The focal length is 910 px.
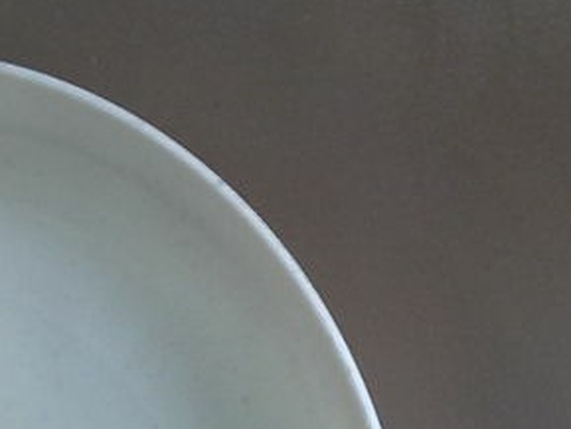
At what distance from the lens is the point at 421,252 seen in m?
0.184

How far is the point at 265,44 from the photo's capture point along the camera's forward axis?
0.639 ft

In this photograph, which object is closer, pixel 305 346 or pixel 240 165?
pixel 305 346

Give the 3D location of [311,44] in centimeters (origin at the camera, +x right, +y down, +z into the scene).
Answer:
(0.5, -3.6, 19.3)

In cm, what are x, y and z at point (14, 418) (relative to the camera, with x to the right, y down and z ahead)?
(-5.2, 4.0, 18.6)

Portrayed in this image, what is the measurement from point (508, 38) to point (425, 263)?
50mm

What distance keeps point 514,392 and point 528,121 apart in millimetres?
55

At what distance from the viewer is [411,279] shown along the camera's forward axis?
0.184m

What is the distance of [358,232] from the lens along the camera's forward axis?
0.187m

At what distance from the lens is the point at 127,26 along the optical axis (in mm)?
200

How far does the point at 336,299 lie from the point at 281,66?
0.051m

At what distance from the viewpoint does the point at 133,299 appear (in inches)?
7.19

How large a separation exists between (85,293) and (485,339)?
0.261ft

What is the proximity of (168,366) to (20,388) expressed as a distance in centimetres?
3.0

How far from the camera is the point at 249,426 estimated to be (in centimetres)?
17.4

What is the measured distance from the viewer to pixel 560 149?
0.597 feet

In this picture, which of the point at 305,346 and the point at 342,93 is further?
the point at 342,93

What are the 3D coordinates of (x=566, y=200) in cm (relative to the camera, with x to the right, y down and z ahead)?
(5.7, -0.3, 18.0)

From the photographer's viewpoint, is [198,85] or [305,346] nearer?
[305,346]

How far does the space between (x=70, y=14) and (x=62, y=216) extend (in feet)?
0.154

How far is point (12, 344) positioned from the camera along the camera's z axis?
18.7 cm
